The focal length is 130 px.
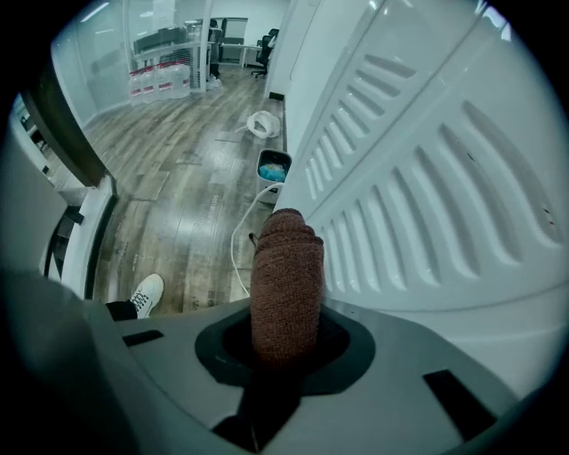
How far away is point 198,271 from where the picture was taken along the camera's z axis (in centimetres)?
51.8

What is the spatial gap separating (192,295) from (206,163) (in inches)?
30.26

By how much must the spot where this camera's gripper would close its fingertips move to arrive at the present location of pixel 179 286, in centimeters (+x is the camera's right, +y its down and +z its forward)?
(-46.0, 19.7, 35.8)

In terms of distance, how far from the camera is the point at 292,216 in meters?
0.08

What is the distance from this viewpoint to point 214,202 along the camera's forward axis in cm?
66.6

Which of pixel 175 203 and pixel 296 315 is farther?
pixel 175 203

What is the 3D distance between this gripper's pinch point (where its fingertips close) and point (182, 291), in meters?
0.61

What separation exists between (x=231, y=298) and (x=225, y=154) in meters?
0.90

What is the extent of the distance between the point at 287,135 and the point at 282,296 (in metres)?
1.15

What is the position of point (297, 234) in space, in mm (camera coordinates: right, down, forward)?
(6, 3, 72)

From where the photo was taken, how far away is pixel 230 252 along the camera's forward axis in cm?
59.2

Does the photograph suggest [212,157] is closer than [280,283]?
No

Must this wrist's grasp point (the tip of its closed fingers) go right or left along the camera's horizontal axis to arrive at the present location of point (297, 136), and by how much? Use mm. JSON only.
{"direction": "right", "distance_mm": 66}

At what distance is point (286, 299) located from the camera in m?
0.06

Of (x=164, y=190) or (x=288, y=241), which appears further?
(x=164, y=190)

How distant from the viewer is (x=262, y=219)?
2.302 ft

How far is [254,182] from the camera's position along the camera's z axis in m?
0.79

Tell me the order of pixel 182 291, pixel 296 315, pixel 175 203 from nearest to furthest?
pixel 296 315 < pixel 182 291 < pixel 175 203

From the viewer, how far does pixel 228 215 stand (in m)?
0.66

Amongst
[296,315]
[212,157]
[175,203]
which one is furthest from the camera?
[212,157]

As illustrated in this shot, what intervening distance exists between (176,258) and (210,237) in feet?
0.61

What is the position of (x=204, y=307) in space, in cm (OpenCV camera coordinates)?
(-34.5, 32.9, 46.7)

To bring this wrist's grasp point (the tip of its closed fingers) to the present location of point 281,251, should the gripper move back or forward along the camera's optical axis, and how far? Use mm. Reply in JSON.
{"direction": "back", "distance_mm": 40}

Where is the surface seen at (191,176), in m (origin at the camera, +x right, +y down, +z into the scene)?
(-0.577, -0.319, 0.684)

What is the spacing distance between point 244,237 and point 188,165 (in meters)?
0.63

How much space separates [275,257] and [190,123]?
59.77 inches

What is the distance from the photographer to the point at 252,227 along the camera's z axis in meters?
0.67
